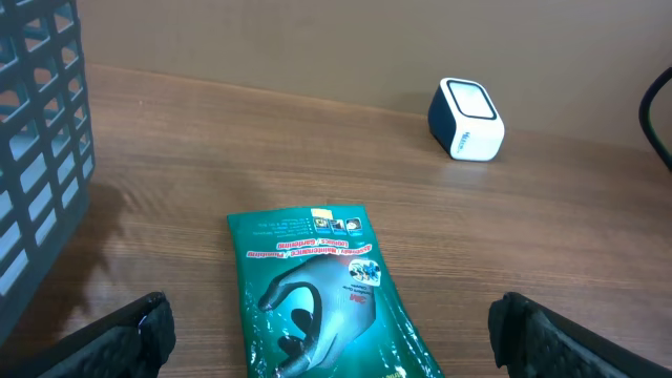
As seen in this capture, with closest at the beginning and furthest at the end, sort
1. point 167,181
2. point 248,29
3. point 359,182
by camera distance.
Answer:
point 167,181 < point 359,182 < point 248,29

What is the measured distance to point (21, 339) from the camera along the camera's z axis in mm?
215

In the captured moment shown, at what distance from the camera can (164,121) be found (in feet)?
1.475

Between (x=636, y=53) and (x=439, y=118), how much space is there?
408 millimetres

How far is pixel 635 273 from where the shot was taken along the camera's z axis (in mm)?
401

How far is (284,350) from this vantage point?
0.226 metres

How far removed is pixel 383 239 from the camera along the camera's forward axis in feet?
1.170

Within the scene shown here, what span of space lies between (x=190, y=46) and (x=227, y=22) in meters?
0.072

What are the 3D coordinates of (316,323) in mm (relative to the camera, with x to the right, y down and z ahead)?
(-15, 96, 245)

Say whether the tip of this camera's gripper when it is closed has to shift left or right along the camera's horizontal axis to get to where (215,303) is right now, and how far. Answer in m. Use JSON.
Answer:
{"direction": "left", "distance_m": 0.093}

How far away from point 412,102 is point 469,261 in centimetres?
36.7

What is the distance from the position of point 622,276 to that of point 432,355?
0.288 meters

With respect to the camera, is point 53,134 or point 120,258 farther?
point 120,258

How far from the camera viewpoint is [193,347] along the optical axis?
23.3 centimetres

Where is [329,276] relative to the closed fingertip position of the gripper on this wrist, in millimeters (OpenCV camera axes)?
(-6, 38, 188)

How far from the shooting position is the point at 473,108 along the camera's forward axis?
0.527 metres

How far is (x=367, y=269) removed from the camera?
0.302m

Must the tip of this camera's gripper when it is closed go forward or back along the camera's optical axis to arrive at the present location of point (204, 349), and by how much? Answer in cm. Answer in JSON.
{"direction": "forward", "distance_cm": 13.8}

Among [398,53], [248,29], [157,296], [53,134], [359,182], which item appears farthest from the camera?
[398,53]

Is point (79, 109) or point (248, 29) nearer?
point (79, 109)

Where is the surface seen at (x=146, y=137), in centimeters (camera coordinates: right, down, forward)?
(-23.3, -6.5, 41.4)

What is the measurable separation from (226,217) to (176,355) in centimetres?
13.9

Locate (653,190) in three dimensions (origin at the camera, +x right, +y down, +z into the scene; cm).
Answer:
(56.4, 0.0, 60.1)

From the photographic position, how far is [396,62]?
586mm

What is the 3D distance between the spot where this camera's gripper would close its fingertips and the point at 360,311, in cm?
17.9

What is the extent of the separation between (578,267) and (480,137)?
219 mm

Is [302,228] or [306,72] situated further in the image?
[306,72]
